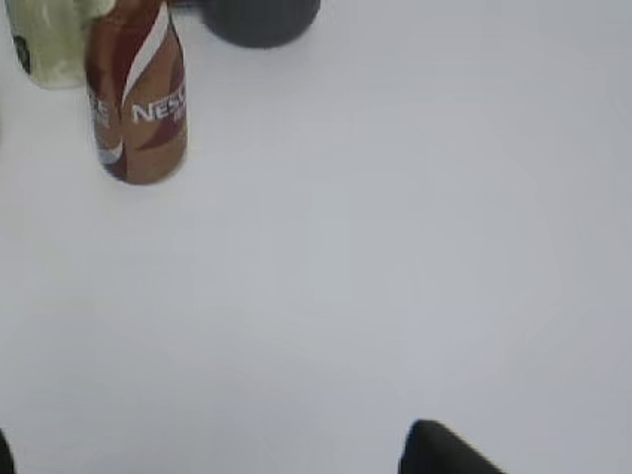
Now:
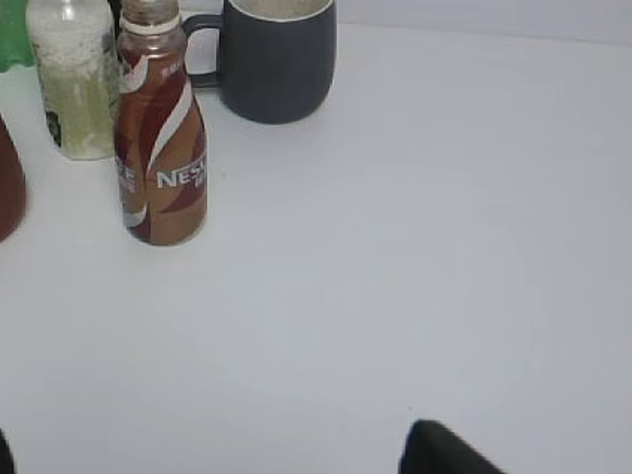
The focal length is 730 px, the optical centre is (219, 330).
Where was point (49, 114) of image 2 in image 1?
[17, 38]
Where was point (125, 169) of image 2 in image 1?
[99, 102]
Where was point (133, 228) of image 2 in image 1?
[108, 166]
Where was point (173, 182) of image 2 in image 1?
[150, 116]
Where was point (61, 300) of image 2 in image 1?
[36, 243]
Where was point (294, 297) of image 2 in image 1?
[279, 238]
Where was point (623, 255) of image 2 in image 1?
[621, 190]
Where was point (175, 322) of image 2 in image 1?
[155, 266]
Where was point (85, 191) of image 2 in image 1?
[58, 123]
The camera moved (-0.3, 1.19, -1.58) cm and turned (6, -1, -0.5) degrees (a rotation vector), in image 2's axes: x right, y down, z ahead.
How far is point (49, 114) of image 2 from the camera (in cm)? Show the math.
Same point in image 1: (17, 38)
Lens distortion: small
With the camera's turn undone = (17, 38) rotated by (-6, 1, 0.5) degrees = (40, 123)
Parallax in x = 40 - 49 = -9 px, too small to triangulate
Estimated depth ≈ 50.3 cm
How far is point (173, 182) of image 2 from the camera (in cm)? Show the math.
Same point in image 1: (150, 116)
Lens distortion: small
With the camera's turn undone = (150, 116) rotated by (-6, 1, 0.5) degrees = (166, 197)
Parallax in y = 197 - 182 = 15 px
Pixels from centre = 197 - 330 = -133 px
Depth = (focal length · move down - pixels from centre · move ahead) / parallax = (730 · 1.19 - (-133) · (-1.58)) / 15 = (868.7 - 210.14) / 15 = 658.56 / 15 = 43.9 cm
